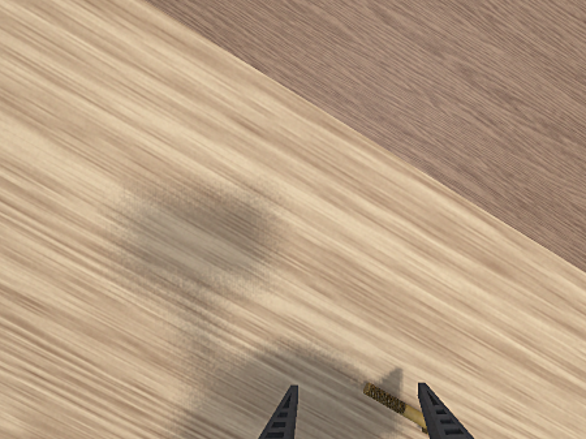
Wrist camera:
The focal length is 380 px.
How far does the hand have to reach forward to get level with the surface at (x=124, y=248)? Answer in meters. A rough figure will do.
0.03 meters

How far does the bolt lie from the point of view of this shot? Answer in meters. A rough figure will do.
0.18 meters

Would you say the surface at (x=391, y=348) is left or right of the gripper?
Right

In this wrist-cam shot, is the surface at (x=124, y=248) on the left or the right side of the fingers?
Left

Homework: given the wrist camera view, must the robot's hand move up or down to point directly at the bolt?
Down

